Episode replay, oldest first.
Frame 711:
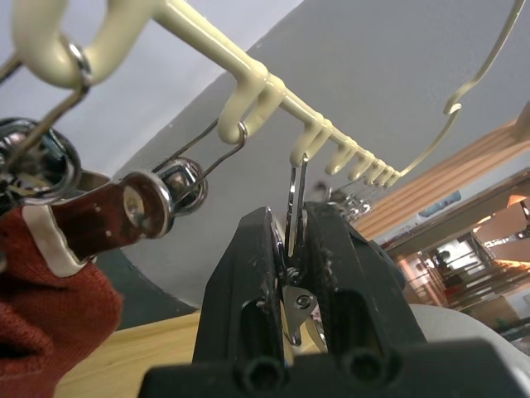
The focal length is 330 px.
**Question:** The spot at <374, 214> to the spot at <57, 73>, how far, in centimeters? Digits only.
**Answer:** 43.9

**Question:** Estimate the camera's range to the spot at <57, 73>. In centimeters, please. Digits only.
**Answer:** 8.2

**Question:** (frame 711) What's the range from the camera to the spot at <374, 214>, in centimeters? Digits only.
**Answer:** 46.4

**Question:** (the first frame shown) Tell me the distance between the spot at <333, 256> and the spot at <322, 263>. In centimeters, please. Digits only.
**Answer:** 0.3

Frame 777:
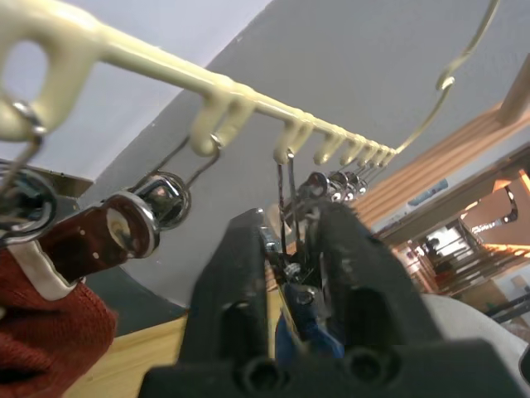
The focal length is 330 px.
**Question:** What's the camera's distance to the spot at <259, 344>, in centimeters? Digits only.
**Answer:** 7.0

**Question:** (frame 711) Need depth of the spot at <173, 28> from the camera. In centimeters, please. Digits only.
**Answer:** 8.0

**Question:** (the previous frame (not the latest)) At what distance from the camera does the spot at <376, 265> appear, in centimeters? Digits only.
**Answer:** 7.1

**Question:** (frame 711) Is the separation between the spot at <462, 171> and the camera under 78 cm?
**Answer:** Yes

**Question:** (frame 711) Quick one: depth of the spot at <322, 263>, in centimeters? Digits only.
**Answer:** 6.9

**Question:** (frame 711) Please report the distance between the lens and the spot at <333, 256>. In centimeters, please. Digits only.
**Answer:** 6.9

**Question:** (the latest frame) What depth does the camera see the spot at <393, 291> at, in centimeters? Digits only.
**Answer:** 7.0

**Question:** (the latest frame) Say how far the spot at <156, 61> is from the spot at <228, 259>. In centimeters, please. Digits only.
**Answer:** 5.0

